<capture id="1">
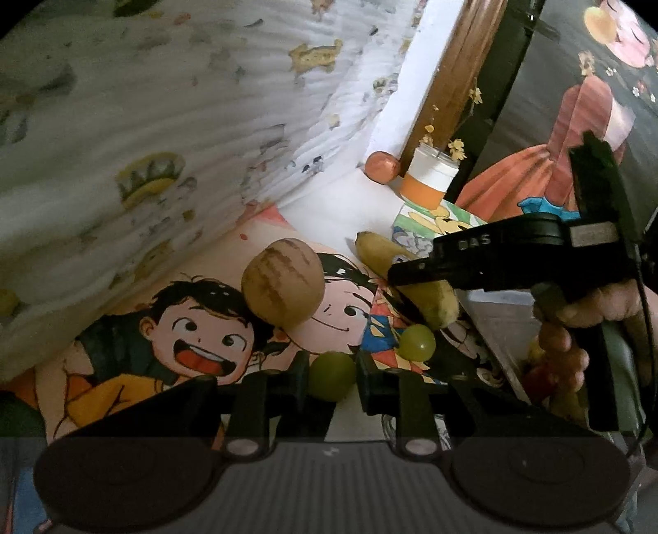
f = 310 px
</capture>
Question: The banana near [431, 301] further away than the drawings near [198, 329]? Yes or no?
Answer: Yes

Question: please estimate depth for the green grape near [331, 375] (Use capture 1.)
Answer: 0.144 m.

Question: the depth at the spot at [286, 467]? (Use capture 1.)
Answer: I'd estimate 0.052 m.

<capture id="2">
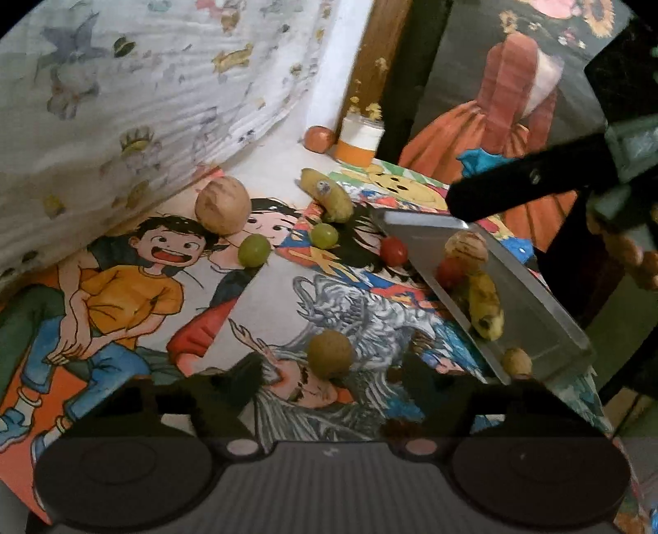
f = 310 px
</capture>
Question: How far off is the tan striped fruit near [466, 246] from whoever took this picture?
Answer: It's about 0.295 m away.

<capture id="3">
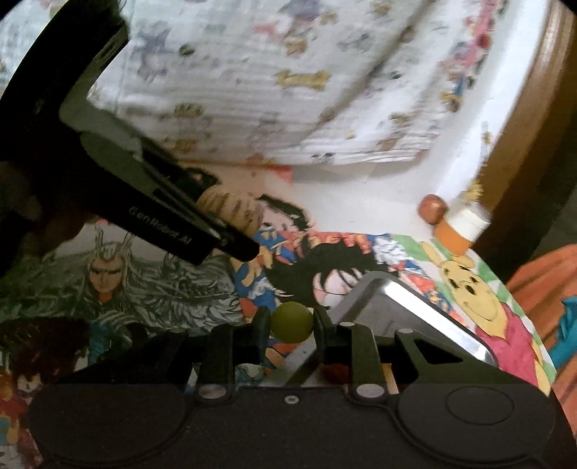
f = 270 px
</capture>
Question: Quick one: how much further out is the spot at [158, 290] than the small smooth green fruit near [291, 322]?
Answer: By about 0.052 m.

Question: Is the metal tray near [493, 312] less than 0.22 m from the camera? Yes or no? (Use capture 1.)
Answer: No

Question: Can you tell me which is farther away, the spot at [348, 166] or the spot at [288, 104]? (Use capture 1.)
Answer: The spot at [348, 166] is farther.

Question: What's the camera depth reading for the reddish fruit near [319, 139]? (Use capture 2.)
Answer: Roughly 0.581 m from the viewpoint.

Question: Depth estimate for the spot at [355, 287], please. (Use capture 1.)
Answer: Estimated at 0.253 m.

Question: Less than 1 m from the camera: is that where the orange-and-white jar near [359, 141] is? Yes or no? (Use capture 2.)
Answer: Yes

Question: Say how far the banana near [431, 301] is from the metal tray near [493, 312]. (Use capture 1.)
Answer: Roughly 0.134 m.

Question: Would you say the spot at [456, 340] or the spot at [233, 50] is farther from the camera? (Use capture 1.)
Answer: That's the spot at [456, 340].

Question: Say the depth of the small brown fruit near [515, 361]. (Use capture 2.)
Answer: Its depth is about 0.201 m.

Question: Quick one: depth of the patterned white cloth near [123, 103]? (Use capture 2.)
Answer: Estimated at 0.140 m.

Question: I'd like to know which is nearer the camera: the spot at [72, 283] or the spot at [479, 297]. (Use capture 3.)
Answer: The nearer one is the spot at [72, 283].

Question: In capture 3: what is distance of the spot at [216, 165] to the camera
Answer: Roughly 0.345 m from the viewpoint.

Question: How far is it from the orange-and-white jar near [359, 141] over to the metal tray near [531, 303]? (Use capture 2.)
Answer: Roughly 0.423 m.

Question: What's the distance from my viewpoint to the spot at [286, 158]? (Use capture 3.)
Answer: I'd say 0.368 m.

